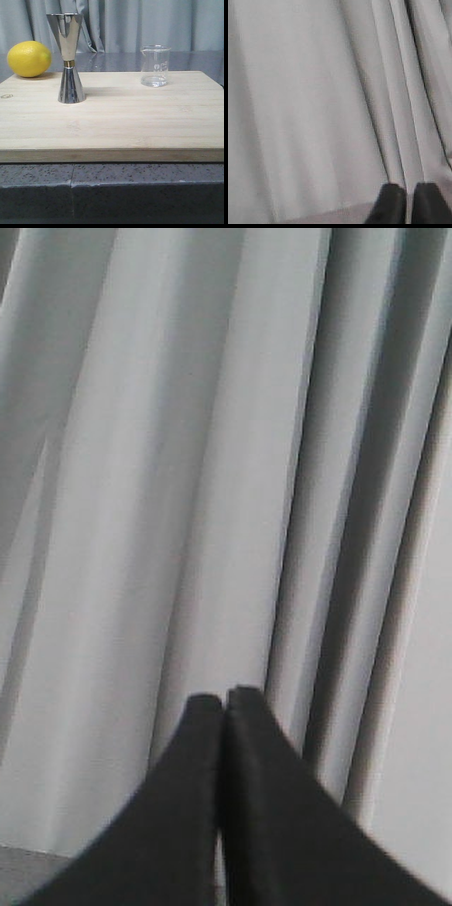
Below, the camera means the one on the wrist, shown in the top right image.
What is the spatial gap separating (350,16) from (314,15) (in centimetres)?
6.5

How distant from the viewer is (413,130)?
740mm

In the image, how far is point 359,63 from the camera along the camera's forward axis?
2.503ft

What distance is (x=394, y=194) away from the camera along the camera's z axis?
0.341 ft

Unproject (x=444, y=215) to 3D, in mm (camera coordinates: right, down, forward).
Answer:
(22, 22, 93)

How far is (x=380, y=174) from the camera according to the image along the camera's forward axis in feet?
2.509

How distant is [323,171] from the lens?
766 mm

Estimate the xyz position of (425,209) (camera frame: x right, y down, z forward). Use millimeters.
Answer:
(18, 21, 96)

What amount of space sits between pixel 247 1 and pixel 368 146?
1.018ft

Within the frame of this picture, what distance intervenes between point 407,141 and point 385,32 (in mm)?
187

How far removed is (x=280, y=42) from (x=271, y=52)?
2.6 cm

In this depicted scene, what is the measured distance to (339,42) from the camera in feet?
2.415

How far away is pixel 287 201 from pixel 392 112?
228 mm

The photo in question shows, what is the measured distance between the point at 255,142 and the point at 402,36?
0.989 ft

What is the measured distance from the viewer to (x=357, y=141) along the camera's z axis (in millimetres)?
753

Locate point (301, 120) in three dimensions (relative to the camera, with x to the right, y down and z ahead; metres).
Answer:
(-0.063, 0.015, 0.771)

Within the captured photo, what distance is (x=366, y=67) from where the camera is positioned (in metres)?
0.761

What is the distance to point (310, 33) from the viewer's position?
729mm
